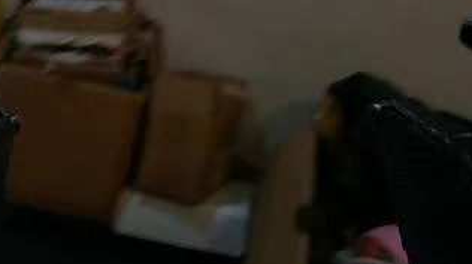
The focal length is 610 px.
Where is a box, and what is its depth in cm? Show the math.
Location: (196, 111)
Edges: (180, 201), (202, 75)
Span in pixels = √((202 - 180)² + (201 - 75)²) = 128 px
Physical span ≈ 21.0 cm
Depth = focal length · physical span / span in pixels = 610 · 21.0 / 128 = 100.1 cm
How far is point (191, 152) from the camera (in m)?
0.980
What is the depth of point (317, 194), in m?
0.862
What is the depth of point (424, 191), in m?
0.092
